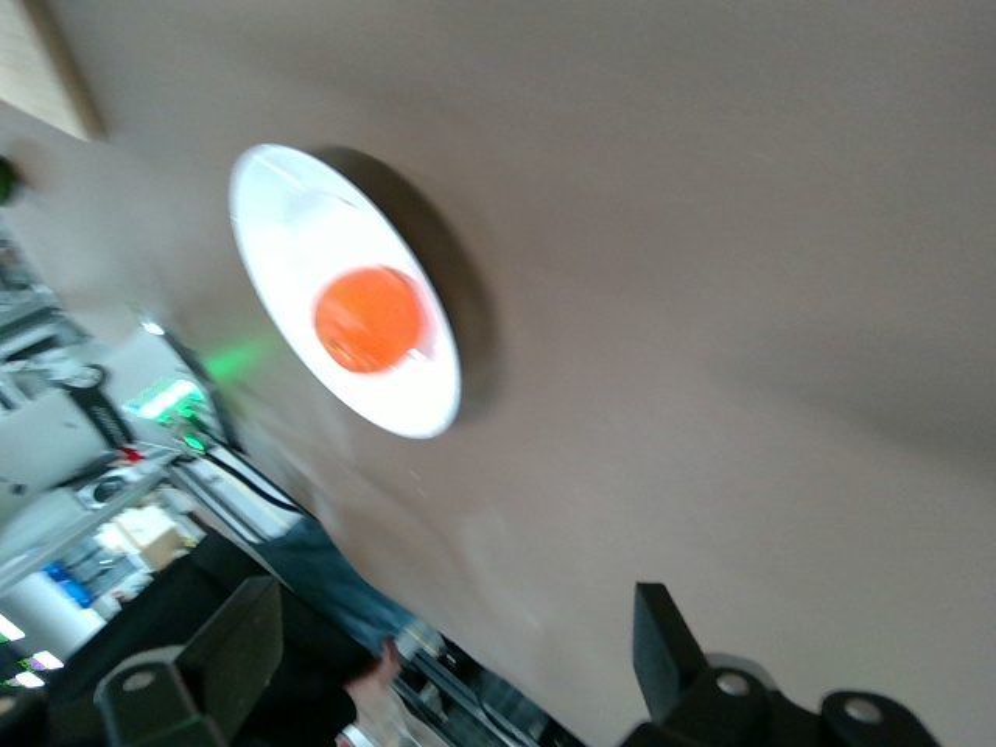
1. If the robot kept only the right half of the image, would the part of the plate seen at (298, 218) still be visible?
no
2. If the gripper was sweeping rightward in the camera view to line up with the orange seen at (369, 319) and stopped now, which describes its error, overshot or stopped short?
overshot
